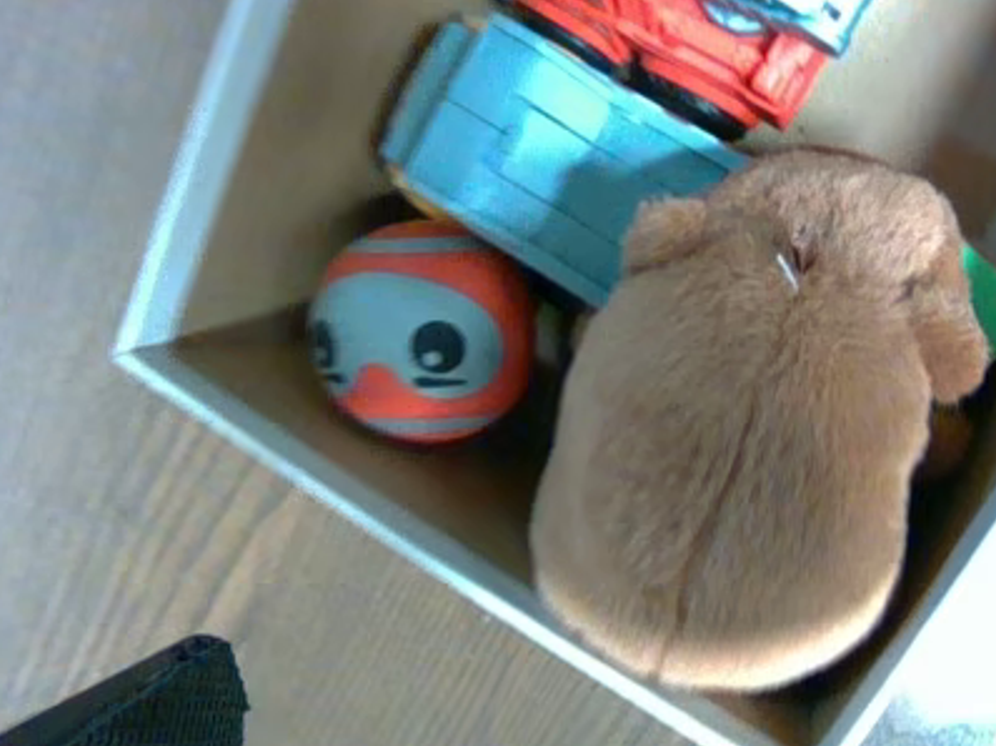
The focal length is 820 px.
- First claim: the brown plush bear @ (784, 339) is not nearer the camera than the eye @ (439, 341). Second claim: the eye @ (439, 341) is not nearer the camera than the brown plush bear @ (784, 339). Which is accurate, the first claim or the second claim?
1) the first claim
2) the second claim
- 2) the second claim
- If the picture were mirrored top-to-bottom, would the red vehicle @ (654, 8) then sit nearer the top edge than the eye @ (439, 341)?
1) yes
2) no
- 2) no
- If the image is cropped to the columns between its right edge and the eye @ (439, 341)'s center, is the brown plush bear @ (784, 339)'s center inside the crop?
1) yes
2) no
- 1) yes
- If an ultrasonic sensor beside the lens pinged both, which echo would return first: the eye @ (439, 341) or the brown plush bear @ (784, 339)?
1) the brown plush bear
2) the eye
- 1) the brown plush bear
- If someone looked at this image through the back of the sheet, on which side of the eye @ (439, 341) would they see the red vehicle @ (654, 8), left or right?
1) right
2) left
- 2) left
